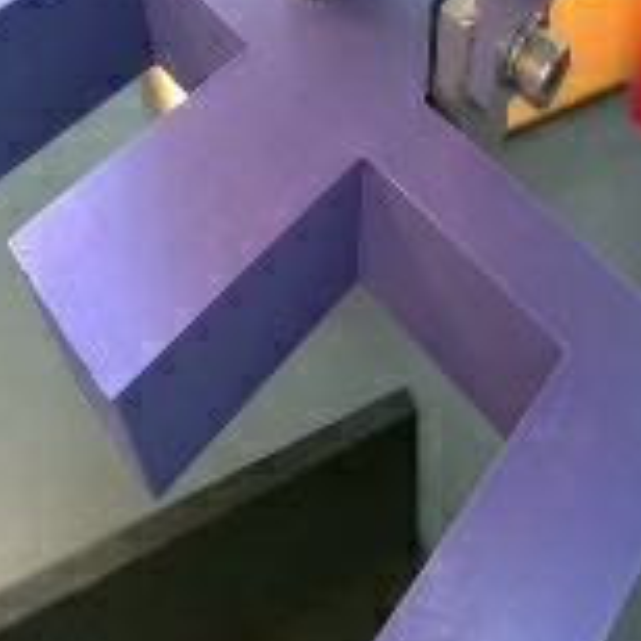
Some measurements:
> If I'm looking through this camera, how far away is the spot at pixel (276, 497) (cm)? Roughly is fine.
16 centimetres
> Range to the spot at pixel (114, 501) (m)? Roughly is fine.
0.22 metres
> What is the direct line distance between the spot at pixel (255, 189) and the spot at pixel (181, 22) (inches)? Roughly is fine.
2 inches
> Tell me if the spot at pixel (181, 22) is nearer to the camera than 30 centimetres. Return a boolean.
True
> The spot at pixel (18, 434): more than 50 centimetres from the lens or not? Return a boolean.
False
